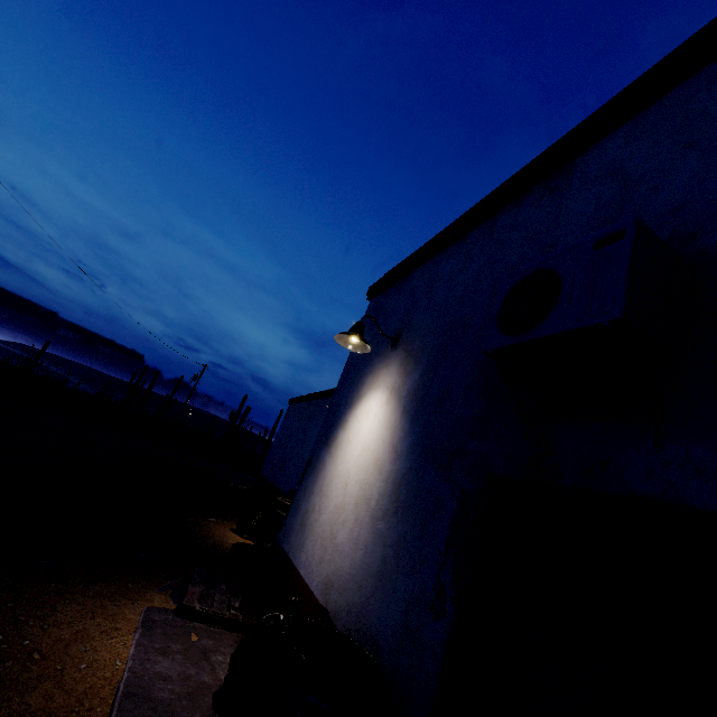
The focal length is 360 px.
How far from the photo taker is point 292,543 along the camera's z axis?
445cm

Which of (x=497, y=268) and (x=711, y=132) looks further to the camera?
(x=497, y=268)

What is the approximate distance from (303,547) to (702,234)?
4337mm

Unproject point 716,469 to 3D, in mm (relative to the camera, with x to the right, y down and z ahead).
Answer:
(1293, 403, 1295)

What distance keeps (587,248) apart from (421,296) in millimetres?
2654

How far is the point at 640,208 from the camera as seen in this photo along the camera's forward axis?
2102 millimetres

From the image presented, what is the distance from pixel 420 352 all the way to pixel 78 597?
4.09 metres

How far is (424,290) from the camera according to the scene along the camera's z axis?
4383 mm

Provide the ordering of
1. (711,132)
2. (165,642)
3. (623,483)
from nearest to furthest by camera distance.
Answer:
(623,483) → (711,132) → (165,642)

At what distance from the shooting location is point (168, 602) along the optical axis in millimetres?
3945

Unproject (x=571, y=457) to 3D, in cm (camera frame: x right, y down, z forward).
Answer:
(107, 50, 179)

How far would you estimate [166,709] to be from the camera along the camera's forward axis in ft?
8.27

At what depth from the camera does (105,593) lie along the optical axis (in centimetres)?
370

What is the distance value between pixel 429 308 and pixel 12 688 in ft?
14.3

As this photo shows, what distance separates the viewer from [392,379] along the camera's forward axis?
13.3 feet

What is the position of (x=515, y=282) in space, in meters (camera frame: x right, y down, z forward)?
(0.93, -0.45, 2.12)

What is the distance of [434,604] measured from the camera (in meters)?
2.13

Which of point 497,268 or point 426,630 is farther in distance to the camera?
point 497,268

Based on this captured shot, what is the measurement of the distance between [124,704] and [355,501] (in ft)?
6.98

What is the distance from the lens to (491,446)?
229 centimetres

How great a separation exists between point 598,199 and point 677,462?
1.85 m

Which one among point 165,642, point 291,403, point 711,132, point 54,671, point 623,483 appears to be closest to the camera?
point 623,483
